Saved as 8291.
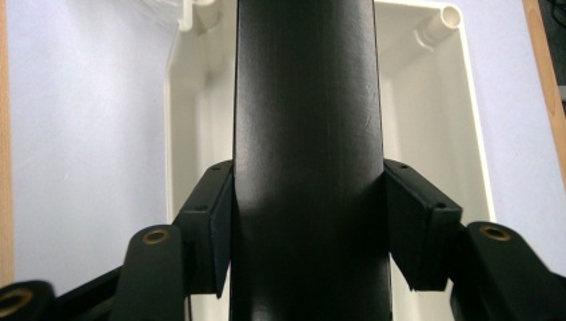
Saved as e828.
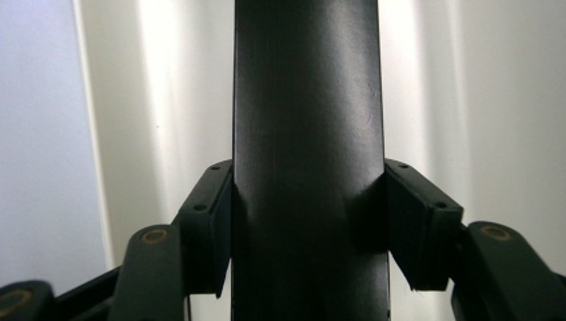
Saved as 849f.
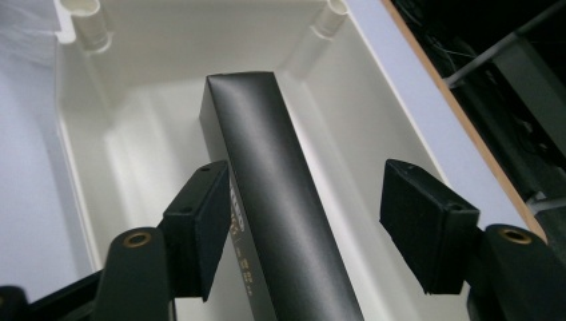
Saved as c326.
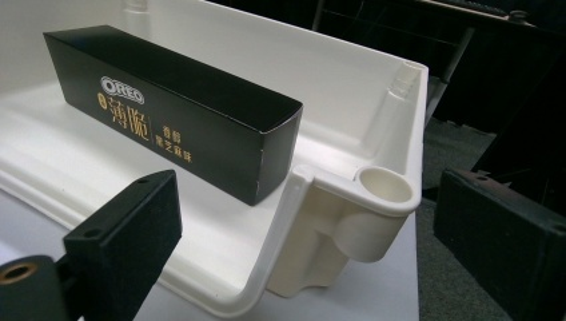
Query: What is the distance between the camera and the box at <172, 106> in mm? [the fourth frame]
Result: The distance from the camera to the box at <172, 106> comes out to 170 millimetres.
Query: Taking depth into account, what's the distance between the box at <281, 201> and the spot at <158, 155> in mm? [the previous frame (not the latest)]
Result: distance from the box at <281, 201> to the spot at <158, 155> is roughly 101 millimetres
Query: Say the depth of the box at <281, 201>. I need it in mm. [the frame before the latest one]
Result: In camera coordinates, the box at <281, 201> has a depth of 171 millimetres.
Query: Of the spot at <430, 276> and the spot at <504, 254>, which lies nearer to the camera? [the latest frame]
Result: The spot at <430, 276> and the spot at <504, 254> differ in depth, and the closer of them is the spot at <504, 254>.
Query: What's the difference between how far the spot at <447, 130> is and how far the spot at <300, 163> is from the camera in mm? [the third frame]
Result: Relative to the camera, the spot at <447, 130> is deeper than the spot at <300, 163> by 174 millimetres.
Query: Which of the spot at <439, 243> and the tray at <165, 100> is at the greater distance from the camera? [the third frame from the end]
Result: From the camera's viewpoint, the farther of the spot at <439, 243> and the tray at <165, 100> is the tray at <165, 100>.
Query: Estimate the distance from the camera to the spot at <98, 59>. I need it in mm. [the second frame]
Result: The camera is separated from the spot at <98, 59> by 147 millimetres.
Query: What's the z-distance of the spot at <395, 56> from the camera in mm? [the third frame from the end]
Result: The distance between the lens and the spot at <395, 56> is 172 millimetres.
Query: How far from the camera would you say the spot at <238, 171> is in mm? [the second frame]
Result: The depth at the spot at <238, 171> is 87 millimetres.
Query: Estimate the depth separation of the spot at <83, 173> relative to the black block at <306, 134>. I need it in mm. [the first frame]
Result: From the viewpoint, the spot at <83, 173> is farther than the black block at <306, 134> by approximately 119 millimetres.
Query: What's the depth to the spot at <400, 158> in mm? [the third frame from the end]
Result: The spot at <400, 158> sits 176 millimetres from the camera.
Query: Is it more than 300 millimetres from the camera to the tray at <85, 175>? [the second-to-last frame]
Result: No.
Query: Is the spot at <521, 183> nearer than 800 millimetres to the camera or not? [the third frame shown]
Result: No.
